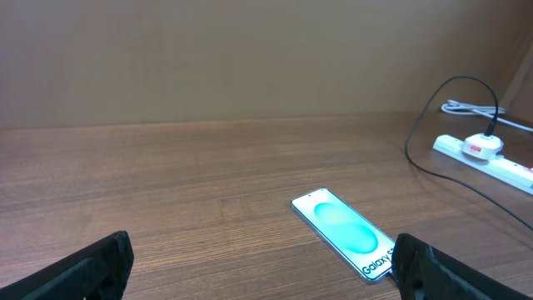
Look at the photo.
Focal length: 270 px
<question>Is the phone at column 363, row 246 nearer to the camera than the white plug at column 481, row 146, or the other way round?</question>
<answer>phone</answer>
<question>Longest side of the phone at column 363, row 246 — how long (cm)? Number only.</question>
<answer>14.4</answer>
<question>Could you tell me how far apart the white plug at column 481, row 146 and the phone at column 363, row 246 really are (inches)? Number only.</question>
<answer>14.2</answer>
